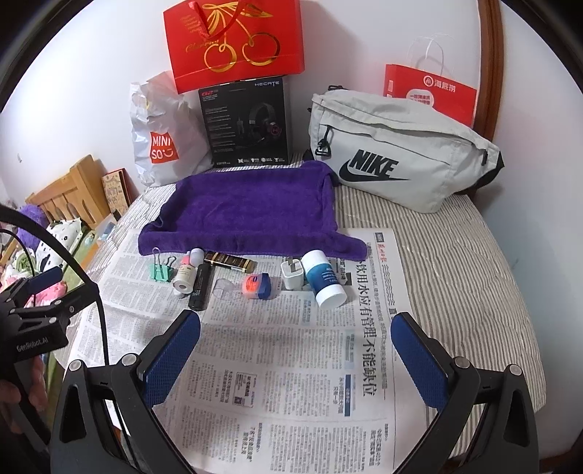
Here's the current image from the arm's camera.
the surface at [468, 129] / the surface at [367, 128] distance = 21cm
d(the surface at [327, 156], the surface at [269, 381]) = 42cm
Euclidean the surface at [385, 239]–the surface at [171, 179] = 55cm
the surface at [327, 156] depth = 44cm
depth at the surface at [367, 128] = 37cm
the surface at [398, 129] vs the surface at [171, 179] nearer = The surface at [398, 129]
